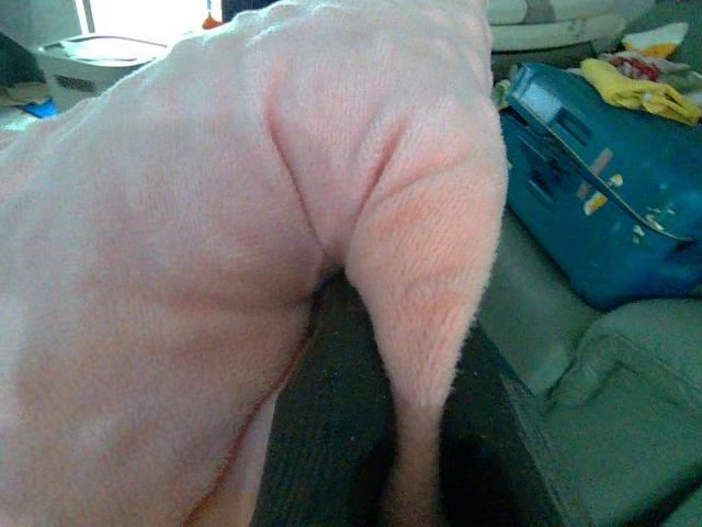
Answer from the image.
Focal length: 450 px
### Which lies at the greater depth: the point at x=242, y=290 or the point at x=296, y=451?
The point at x=242, y=290.

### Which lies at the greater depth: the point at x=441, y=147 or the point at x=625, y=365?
The point at x=625, y=365.

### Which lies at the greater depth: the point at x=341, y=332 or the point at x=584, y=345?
The point at x=584, y=345.

